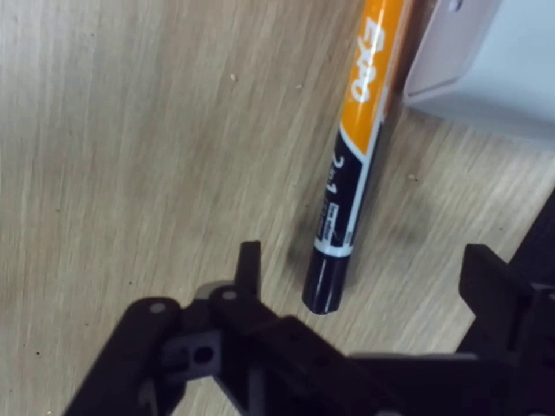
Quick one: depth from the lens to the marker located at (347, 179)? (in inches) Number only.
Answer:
5.9
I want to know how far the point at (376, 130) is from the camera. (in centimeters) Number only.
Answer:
14.5
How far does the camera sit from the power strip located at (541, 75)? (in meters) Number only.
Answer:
0.097
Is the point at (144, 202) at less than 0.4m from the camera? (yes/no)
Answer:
Yes.
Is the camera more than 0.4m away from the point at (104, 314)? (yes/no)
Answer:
No.
